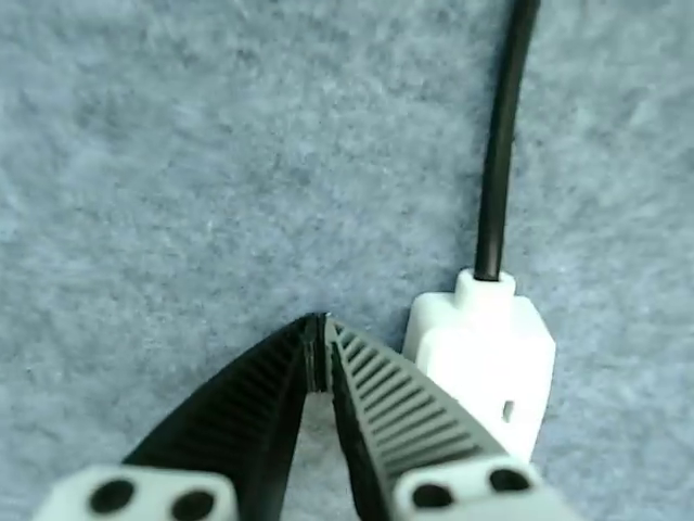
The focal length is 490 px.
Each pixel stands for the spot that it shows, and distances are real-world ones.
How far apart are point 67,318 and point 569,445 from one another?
134 mm

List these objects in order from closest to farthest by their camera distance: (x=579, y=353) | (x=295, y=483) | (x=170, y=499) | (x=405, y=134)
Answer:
(x=170, y=499) < (x=405, y=134) < (x=579, y=353) < (x=295, y=483)

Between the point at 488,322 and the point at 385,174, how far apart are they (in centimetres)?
3.7

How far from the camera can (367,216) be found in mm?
103

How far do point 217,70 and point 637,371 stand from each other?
11.9cm

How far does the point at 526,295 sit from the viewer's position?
112mm

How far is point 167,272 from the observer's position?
0.111m

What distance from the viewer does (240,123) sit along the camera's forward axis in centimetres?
9.4

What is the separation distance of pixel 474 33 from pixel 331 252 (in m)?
0.051

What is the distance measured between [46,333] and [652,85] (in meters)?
0.142

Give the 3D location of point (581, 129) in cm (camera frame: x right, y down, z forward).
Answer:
(4.5, -2.5, 9.4)

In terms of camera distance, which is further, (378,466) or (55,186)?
(55,186)

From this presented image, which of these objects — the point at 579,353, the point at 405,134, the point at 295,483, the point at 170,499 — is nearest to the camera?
the point at 170,499

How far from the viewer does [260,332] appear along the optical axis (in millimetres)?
119

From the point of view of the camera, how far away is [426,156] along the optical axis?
0.097 metres

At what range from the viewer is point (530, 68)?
0.089 metres

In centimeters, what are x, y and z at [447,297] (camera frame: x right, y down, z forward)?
(2.2, 0.8, 10.9)

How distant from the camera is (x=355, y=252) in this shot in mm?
107

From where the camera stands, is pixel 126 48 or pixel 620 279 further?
pixel 620 279

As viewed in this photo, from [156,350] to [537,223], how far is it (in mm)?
94

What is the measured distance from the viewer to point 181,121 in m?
0.094

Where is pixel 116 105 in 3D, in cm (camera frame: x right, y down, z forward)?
(-4.4, -2.9, 9.3)
